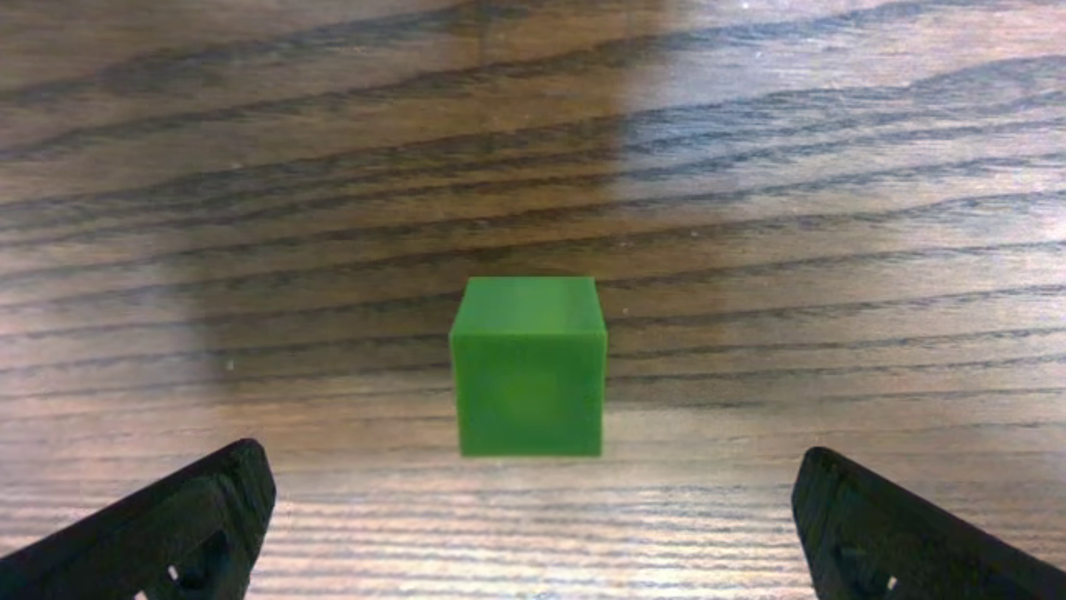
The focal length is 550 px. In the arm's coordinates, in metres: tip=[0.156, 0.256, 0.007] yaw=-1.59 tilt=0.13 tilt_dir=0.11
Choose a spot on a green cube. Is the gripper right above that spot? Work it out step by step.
Green cube: at (528, 389)
Where the gripper would land: (535, 397)
Gap right in the image ≈ -0.001 m
Gap up in the image ≈ 0.018 m
Image right, in the arm's axes = (cos(yaw), sin(yaw)) = (cos(-1.59), sin(-1.59)) = (-0.019, -1.000)
Image up, in the arm's axes = (-sin(yaw), cos(yaw)) = (1.000, -0.019)
Move = gap right * image right + gap up * image up = -0.001 * (-0.019, -1.000) + 0.018 * (1.000, -0.019) = (0.018, 0.001) m
Target = tip + move = (0.156, 0.256) + (0.018, 0.001) = (0.174, 0.257) m
Distance to move = sqrt(0.018^2 + 0.001^2) = 0.018 m
Lined up (within 0.02 m)? 0.018 < 0.02, so yes
